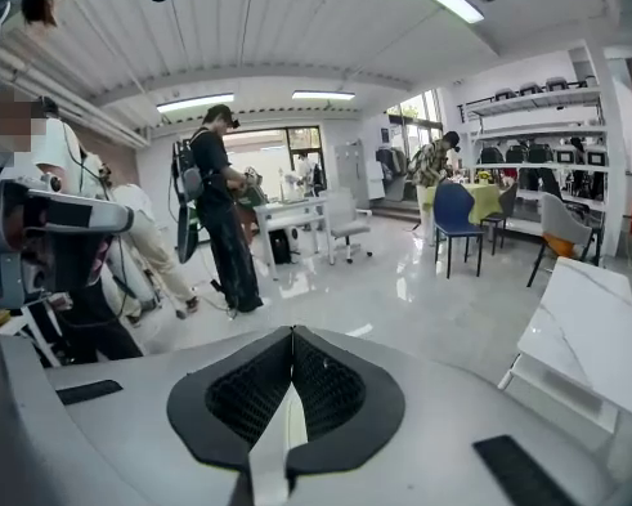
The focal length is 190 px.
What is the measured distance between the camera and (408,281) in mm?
1721

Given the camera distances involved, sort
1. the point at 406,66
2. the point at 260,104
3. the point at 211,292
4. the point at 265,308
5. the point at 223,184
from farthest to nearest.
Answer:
the point at 260,104, the point at 406,66, the point at 211,292, the point at 265,308, the point at 223,184

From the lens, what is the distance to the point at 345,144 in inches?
172.87

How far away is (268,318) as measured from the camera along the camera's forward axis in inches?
57.25

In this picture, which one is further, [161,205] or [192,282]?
[161,205]

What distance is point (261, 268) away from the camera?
242.6 cm

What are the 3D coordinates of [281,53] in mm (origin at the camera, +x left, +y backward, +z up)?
(383, -1787, 2623)

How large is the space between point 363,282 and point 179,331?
1.650m

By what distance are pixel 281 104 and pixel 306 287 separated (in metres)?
3.897

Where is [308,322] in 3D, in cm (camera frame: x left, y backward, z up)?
(4.9, -137.8, -50.2)

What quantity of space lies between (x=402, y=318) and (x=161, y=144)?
16.878 feet

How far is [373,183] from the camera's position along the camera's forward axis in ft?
16.132

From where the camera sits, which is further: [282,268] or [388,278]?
[282,268]

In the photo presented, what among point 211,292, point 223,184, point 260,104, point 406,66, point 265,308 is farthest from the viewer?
point 260,104

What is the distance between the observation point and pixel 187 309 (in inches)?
60.57

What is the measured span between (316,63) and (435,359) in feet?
11.896

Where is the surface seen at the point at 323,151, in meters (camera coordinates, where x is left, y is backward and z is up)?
(-0.229, -4.360, 2.456)

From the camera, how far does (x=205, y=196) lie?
1174 mm

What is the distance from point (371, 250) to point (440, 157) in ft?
4.802

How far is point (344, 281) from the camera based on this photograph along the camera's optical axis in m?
1.891

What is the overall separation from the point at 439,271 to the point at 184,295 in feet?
7.847

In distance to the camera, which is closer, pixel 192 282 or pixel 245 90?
pixel 192 282

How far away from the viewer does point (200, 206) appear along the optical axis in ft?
3.968
